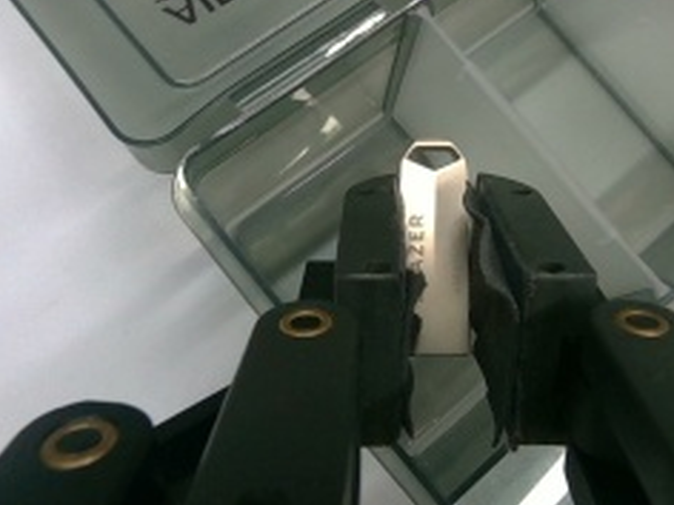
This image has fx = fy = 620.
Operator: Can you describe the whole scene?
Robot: A black gripper with brass-coloured rings at its joints reaches in from the bottom of the view and holds a slim silver stick with dark lettering between its worn pads. Beneath it is a see-through greyish plastic box with dividers and its lid open. The box rests on a plain white surface.
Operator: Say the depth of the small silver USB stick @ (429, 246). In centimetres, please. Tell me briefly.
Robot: 9.4 centimeters.
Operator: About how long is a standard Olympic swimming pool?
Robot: 50 metres
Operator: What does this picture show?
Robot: A black two-fingered gripper is holding a small silver stick, which looks like a USB drive, above an open clear plastic box.
